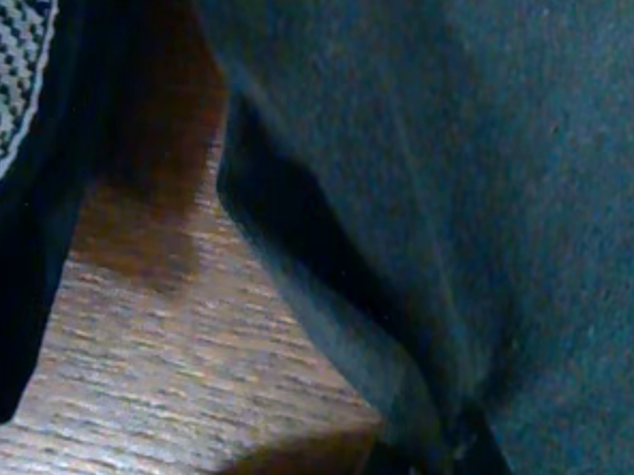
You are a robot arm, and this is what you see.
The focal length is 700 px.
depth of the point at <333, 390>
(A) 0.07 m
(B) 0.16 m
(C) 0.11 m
(C) 0.11 m
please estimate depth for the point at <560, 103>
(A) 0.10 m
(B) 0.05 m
(A) 0.10 m
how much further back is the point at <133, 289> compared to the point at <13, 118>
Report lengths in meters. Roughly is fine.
0.03 m
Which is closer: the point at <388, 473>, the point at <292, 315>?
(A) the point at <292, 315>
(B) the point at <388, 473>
(B) the point at <388, 473>
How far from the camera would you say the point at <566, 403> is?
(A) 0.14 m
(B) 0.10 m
(B) 0.10 m
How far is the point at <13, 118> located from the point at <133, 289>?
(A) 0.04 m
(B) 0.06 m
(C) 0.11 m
(A) 0.04 m
